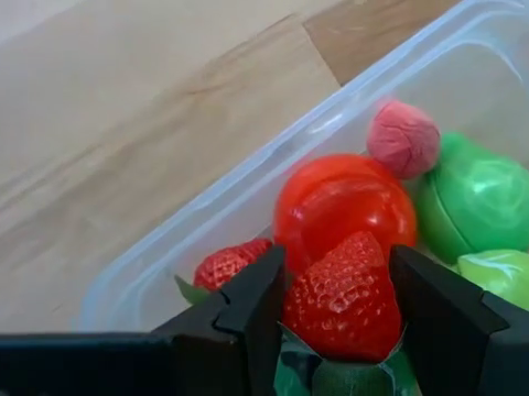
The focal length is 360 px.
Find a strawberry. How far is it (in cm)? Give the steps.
Position in the image: (341, 297)
Edges: (314, 262), (388, 353)
Span in pixels = sqrt((388 - 314)**2 + (353 - 262)**2) = 117 px
True span ~ 2.9 cm
Depth = focal length * true span / span in pixels = 360 * 2.9 / 117 = 8.9 cm
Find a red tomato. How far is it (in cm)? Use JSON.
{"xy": [342, 204], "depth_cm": 12.1}
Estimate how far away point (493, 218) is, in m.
0.132
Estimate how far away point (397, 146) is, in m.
0.136
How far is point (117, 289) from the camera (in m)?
0.152
